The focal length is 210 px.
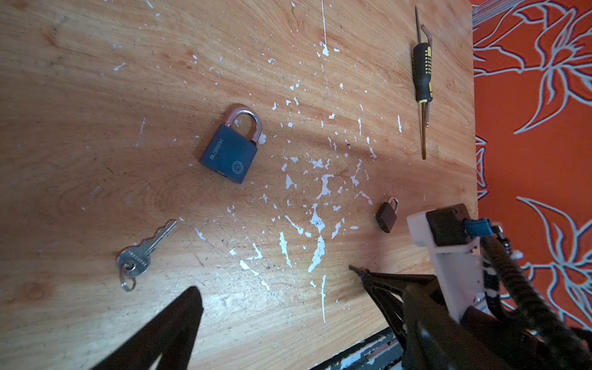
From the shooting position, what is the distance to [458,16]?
53.5 centimetres

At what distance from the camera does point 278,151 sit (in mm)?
216

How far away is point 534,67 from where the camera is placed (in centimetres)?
54.3

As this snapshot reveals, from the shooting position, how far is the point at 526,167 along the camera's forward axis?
54.4cm

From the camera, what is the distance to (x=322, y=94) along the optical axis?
0.834ft

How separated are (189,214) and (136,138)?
0.209 feet

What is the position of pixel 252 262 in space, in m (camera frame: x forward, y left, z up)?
(0.194, 0.045, -0.074)

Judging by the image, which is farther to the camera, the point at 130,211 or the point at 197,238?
the point at 197,238

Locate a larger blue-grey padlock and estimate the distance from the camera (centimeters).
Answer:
[228, 154], 17.3 centimeters

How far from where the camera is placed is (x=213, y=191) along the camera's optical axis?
0.178 metres

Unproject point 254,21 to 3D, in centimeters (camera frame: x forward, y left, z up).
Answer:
(20.6, 4.7, 14.6)

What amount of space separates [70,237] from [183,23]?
16.6 cm

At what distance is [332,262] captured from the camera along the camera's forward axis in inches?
9.86

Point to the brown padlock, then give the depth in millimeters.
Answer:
(387,215), 301 millimeters

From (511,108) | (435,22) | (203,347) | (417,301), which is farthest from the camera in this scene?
(511,108)

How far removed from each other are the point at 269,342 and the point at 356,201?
0.586ft

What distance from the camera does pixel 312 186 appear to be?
239 millimetres

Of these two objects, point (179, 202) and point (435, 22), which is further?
point (435, 22)
